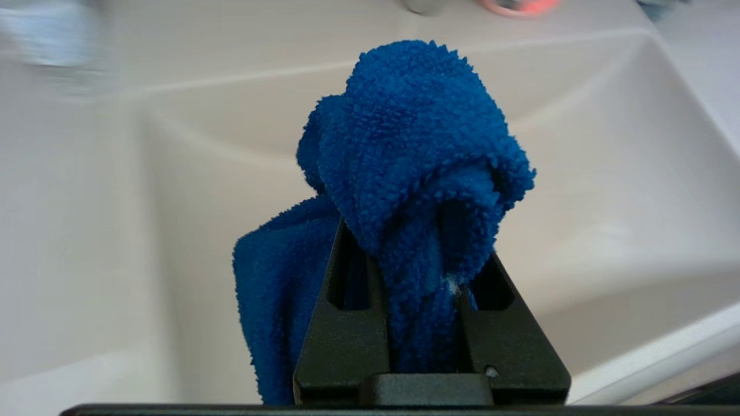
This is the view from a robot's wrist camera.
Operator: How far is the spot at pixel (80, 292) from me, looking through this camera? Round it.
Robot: 0.30 m
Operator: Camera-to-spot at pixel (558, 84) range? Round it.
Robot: 0.49 m
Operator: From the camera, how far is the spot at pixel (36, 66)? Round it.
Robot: 0.32 m
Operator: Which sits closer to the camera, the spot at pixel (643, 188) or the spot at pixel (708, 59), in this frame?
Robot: The spot at pixel (643, 188)
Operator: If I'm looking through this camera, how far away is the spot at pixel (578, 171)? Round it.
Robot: 0.49 m
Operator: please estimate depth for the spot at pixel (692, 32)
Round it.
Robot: 0.55 m
